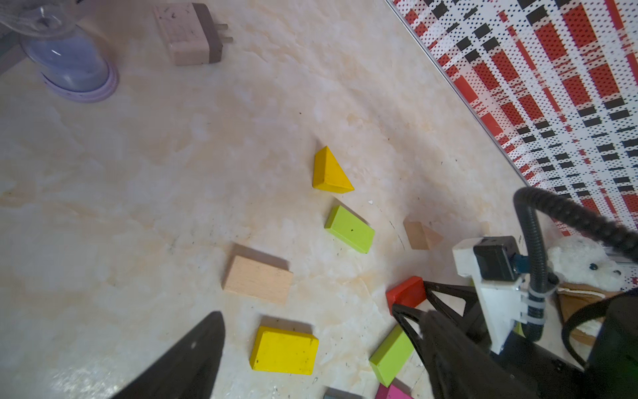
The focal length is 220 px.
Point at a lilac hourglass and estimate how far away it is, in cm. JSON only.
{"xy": [69, 62], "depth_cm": 15.0}
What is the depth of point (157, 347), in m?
0.176
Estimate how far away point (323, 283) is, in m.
0.254
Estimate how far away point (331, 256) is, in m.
0.264
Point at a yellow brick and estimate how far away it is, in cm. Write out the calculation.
Location: (283, 351)
Opposite edges: (253, 347), (315, 358)
Apparent size = √((315 - 253)² + (358 - 347)²) = 63 px
Physical size ≈ 6.2 cm
Depth = focal length · physical size / apparent size = 220 · 6.2 / 63 = 21.7 cm
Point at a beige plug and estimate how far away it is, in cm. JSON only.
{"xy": [189, 32], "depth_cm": 19.5}
